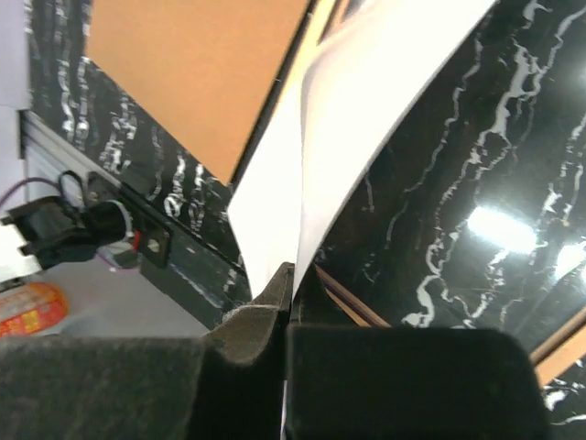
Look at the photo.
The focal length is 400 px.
Q: Say the depth of point [501, 168]. Reply in plain English.
A: It's about 30.4 cm away.
Q: So how far away from us is point [219, 124] in this picture? Reply in plain English.
A: Its depth is about 45.9 cm.
Q: Find the distance between point [573, 22] and the camera. Reply in plain English.
A: Roughly 25.6 cm from the viewpoint.
Q: I need to know which is nearer the camera, point [72, 60] or point [47, 171]. Reply in plain English.
A: Point [72, 60] is nearer.
